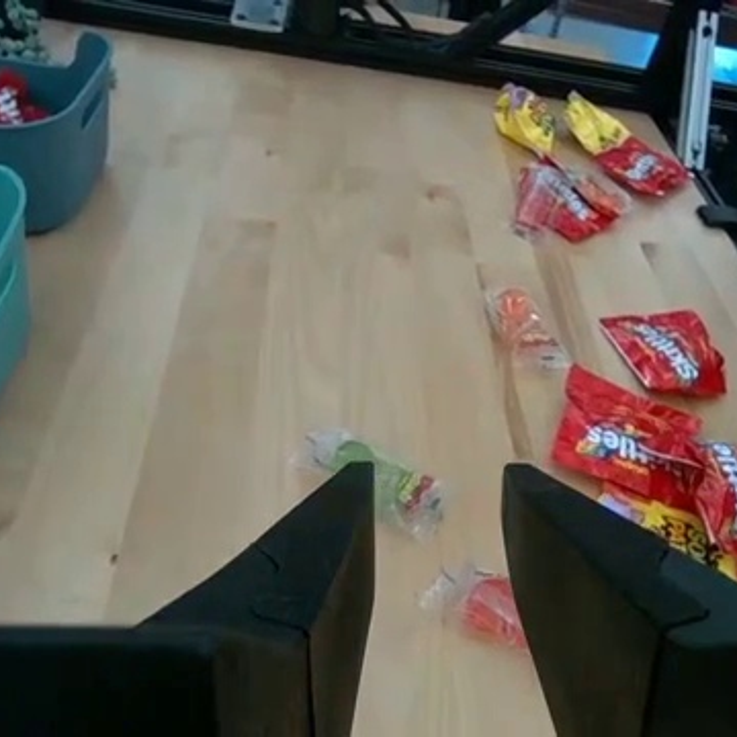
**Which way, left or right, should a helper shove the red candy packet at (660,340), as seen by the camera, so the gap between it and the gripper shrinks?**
Left.

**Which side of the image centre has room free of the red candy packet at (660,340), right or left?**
Left.

